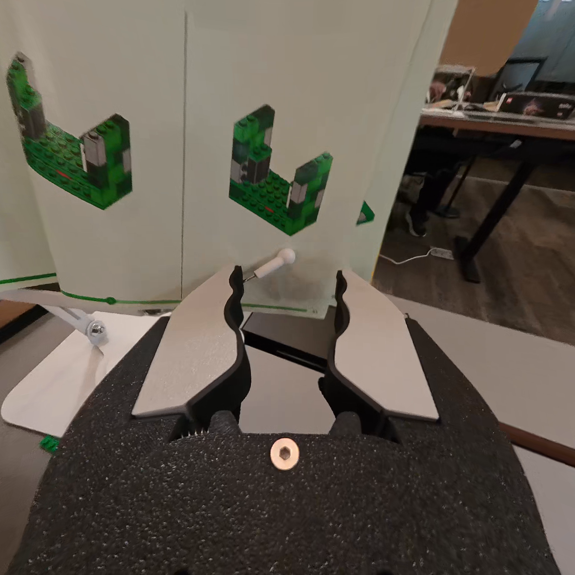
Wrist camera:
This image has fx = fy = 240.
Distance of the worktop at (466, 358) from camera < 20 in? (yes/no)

yes

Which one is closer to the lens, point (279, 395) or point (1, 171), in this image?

point (1, 171)

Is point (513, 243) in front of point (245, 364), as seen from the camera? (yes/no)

no

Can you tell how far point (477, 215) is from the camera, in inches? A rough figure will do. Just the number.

88

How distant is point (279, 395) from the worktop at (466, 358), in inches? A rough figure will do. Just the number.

10

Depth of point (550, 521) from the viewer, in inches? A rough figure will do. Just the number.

8

